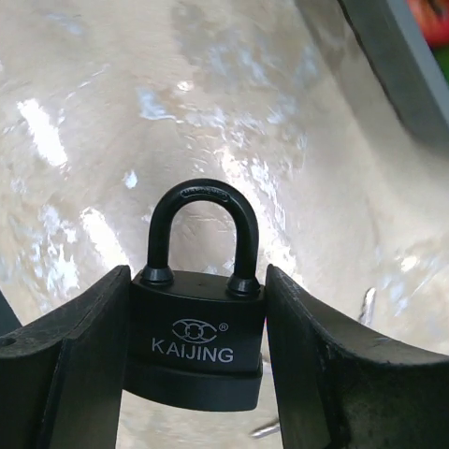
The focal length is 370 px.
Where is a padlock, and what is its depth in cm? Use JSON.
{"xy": [194, 359], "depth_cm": 13.7}
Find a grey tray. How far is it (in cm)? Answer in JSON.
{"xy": [394, 44], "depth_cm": 18.1}
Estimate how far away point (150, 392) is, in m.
0.143
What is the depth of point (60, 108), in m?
0.224
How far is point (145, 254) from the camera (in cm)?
23.5
